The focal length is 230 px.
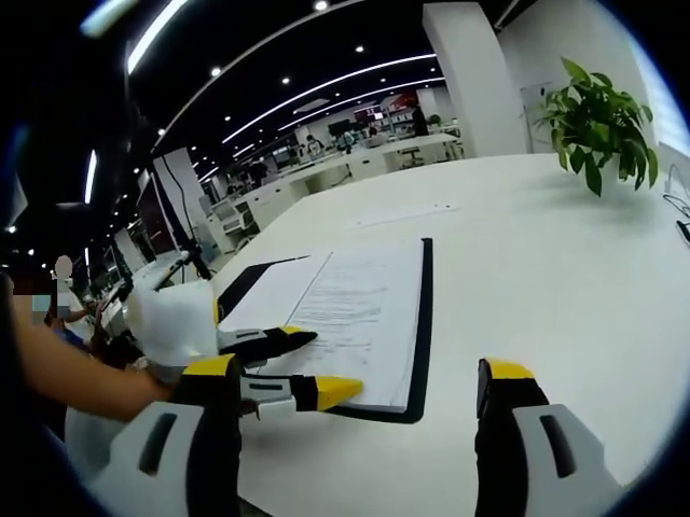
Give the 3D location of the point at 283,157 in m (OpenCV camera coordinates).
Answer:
(-1.831, -2.759, 5.227)

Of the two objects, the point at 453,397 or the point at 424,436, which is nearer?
the point at 424,436

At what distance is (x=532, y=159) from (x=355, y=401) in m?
1.064

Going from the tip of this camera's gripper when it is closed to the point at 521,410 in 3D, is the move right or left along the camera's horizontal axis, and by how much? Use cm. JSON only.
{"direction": "right", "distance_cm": 5.6}

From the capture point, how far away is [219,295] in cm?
50.3

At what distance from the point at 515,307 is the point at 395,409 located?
0.574 feet

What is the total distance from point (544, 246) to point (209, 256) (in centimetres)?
405.5

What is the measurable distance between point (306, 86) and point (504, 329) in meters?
5.548

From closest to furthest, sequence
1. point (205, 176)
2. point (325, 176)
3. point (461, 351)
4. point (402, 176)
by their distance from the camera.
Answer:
point (461, 351) → point (402, 176) → point (325, 176) → point (205, 176)

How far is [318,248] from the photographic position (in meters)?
0.529

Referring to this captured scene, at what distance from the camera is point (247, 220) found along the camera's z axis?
3017 mm

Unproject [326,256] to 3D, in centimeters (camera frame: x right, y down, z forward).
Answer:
(-5.6, -1.5, 45.4)

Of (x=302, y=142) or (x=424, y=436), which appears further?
(x=302, y=142)

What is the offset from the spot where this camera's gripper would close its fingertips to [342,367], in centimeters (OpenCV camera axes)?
(-1.6, 4.6, 9.5)

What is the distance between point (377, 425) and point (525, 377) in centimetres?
14.4

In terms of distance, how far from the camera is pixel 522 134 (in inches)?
71.51

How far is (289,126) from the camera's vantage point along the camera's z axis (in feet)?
17.105

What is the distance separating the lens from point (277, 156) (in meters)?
5.194

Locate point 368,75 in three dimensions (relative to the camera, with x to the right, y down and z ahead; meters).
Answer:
(0.380, -5.047, 4.537)

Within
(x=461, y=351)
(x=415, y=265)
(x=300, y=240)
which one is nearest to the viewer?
(x=461, y=351)

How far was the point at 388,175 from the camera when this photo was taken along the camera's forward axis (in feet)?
3.279

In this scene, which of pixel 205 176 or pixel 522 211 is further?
pixel 205 176

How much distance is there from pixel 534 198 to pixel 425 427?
1.756ft

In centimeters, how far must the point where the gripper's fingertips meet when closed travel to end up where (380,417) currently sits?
9.1

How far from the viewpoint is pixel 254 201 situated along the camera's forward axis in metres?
2.671

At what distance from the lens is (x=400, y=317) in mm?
256

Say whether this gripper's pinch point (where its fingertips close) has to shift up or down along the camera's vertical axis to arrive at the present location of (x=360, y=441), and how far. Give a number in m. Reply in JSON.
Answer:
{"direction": "down", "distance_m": 0.093}
